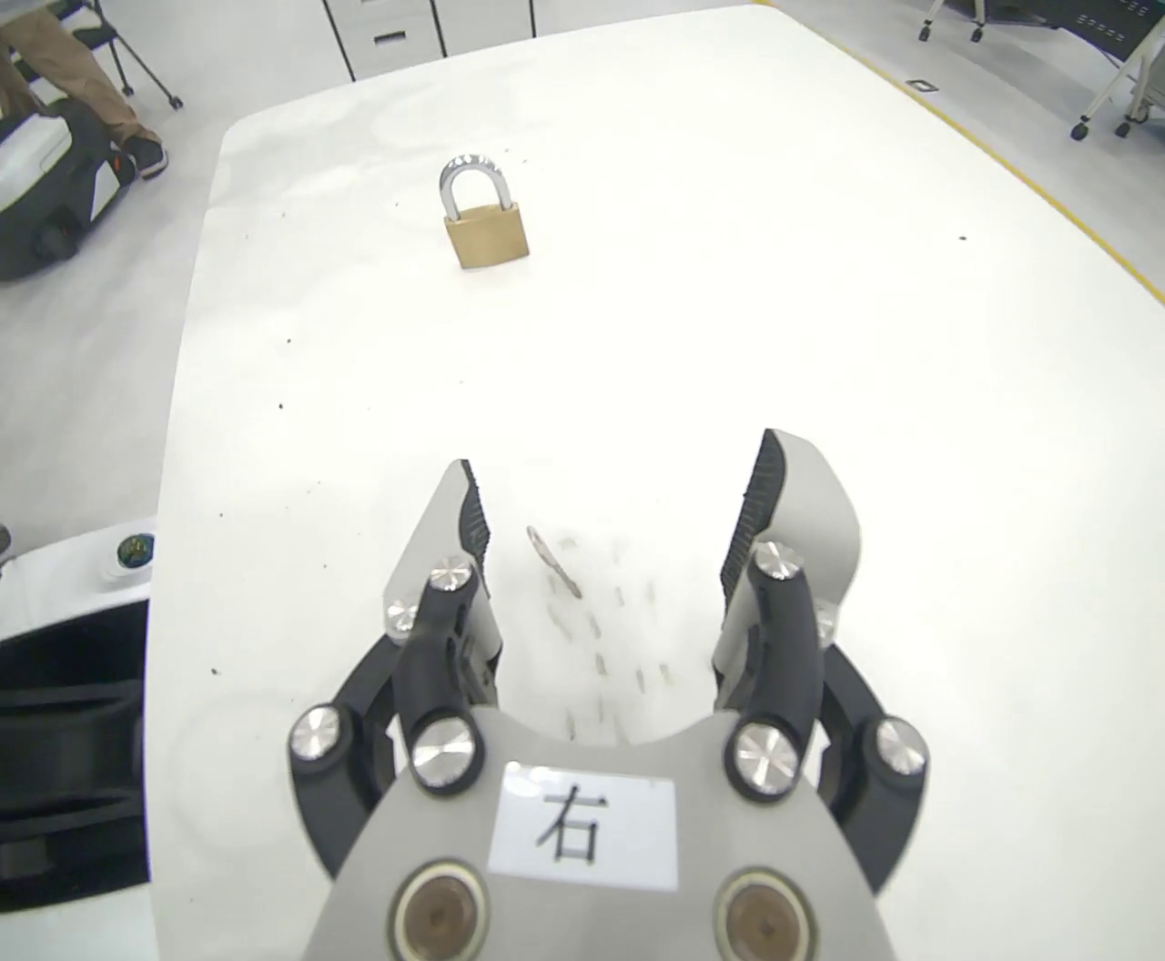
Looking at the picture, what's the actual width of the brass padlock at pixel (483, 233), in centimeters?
4.2 centimeters
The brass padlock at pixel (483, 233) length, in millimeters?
61 millimeters
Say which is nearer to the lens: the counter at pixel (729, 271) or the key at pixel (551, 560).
the key
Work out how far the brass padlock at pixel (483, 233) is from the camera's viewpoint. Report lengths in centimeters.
25.6 centimeters
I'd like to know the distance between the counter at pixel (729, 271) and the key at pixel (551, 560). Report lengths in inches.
7.8 inches
